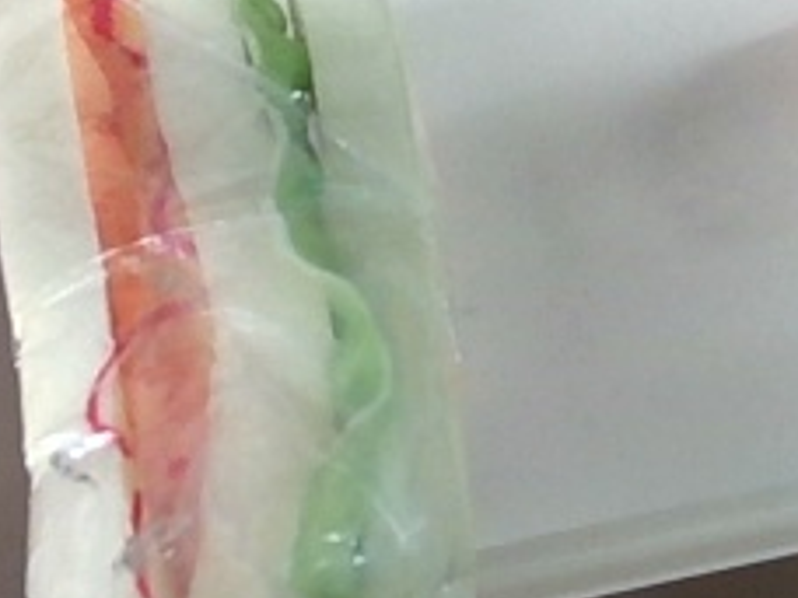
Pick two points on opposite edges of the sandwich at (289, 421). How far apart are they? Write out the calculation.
True size ≈ 3.9 cm
Edges: (26, 441), (455, 410)
Apparent size = √((455 − 26)² + (441 − 410)²) = 430 px
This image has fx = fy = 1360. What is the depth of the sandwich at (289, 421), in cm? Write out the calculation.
Depth = focal length × true size ÷ apparent size = 1360 × 3.9 ÷ 430 = 12.3 cm
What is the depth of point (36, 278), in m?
0.13
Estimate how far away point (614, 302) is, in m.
0.41
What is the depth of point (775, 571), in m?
0.43
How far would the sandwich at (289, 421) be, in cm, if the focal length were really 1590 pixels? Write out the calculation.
Depth = focal length × true size ÷ apparent size = 1590 × 3.9 ÷ 430 = 14.4 cm
